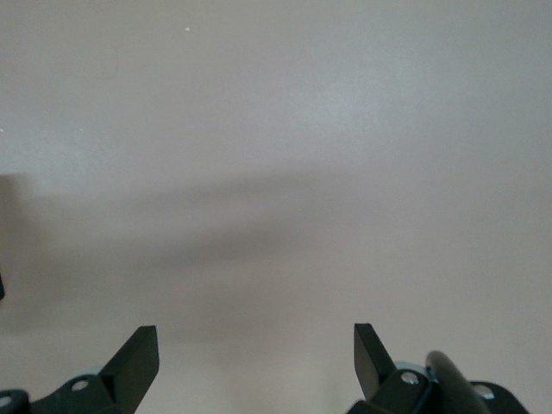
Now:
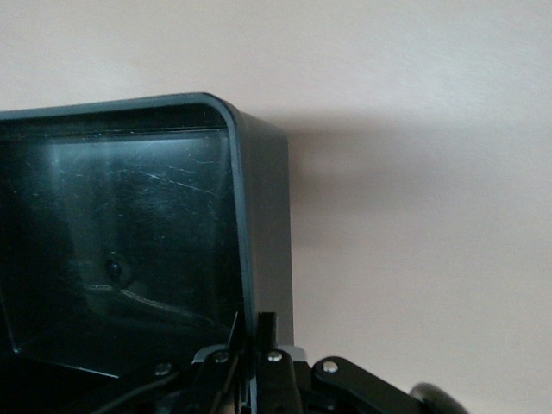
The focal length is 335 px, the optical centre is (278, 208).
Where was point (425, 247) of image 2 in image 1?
[351, 178]
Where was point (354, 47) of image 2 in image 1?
[289, 77]
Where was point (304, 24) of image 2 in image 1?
[260, 70]
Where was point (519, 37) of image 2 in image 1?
[366, 62]
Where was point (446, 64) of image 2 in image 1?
[336, 79]
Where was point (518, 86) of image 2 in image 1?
[372, 85]
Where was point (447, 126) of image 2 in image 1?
[345, 110]
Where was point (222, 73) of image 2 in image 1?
[218, 102]
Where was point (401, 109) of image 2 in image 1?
[320, 105]
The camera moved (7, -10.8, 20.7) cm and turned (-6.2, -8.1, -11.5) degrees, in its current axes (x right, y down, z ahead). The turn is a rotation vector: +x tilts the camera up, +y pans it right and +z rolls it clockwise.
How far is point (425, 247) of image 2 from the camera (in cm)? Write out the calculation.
In image 1: (351, 178)
Lens distortion: small
Corrected for the turn = (351, 178) rotated by (6.2, 8.1, 11.5) degrees = (412, 160)
Parallax in y = 160 - 247 = -87 px
Pixels from centre = 160 - 208 = -48 px
Depth = (focal length · move down - pixels from centre · move ahead) / parallax = (335 · (-10.8) - (-48) · 20.7) / (-87) = (-3618 - (-993.6)) / (-87) = -2624.4 / (-87) = 30.2 cm
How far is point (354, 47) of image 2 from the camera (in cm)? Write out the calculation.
In image 1: (289, 77)
Lens distortion: small
Corrected for the turn = (289, 77) rotated by (6.2, 8.1, 11.5) degrees = (370, 40)
Parallax in x = 370 - 354 = 16 px
Pixels from centre = 370 - 278 = 92 px
Depth = (focal length · move right - pixels from centre · move ahead) / parallax = (335 · 7 - 92 · 20.7) / 16 = (2345 - 1904.4) / 16 = 440.6 / 16 = 27.5 cm
